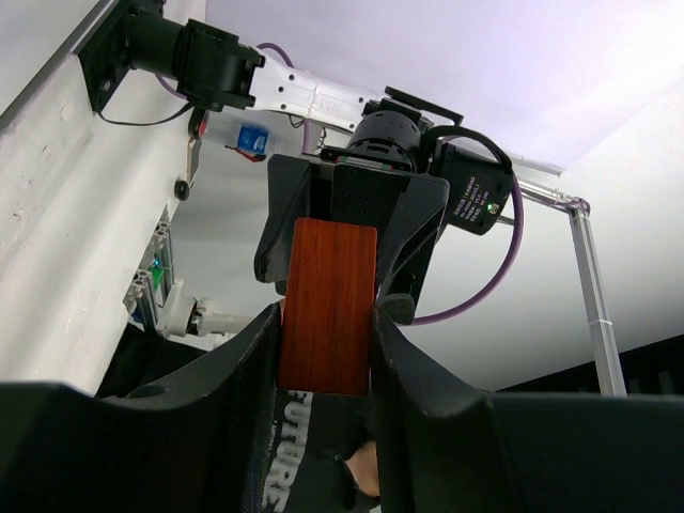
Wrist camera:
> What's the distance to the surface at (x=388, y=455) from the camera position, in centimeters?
Maybe 8.4 cm.
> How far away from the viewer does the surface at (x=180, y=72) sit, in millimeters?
That's 474 mm.
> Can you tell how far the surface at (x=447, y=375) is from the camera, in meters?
About 0.084 m.
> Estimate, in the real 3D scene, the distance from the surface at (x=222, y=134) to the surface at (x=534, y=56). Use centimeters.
Around 73.3 cm, point to point.
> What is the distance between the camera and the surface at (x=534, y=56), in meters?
The camera is 0.780 m from the surface at (x=534, y=56).
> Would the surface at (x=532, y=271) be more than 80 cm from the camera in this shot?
yes
